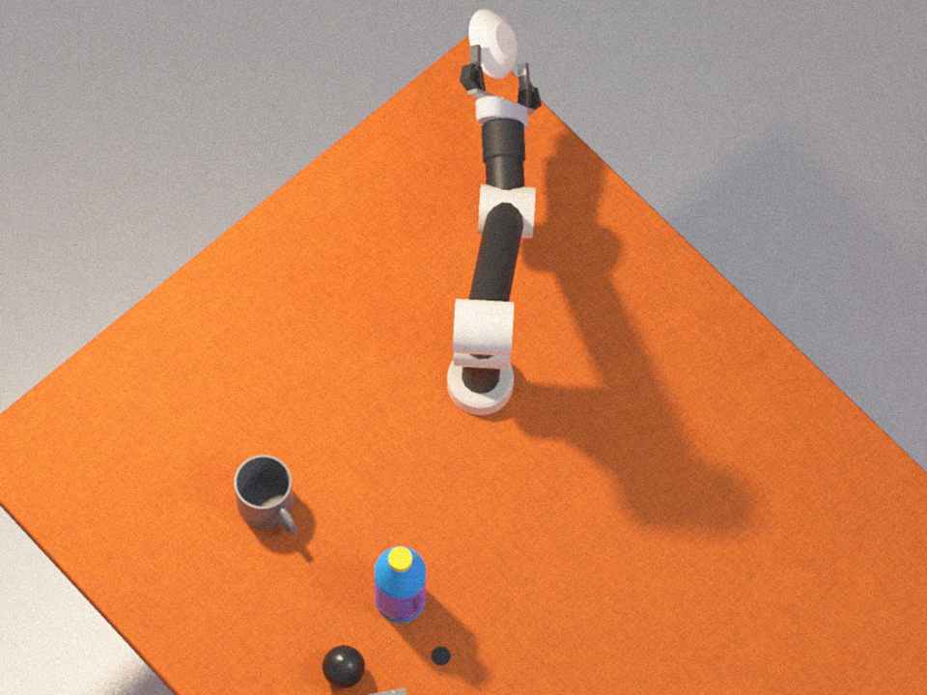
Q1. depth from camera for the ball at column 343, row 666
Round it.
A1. 14 feet

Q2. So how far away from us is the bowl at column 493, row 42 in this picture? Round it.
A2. 15 feet

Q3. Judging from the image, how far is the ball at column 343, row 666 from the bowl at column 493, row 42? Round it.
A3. 3 feet

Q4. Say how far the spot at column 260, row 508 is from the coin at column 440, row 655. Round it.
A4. 1 foot

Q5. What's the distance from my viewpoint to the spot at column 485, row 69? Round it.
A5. 15 feet

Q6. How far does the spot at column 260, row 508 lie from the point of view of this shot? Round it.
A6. 14 feet

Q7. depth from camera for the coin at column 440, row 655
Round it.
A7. 14 feet

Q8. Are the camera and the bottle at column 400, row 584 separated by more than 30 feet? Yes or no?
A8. no

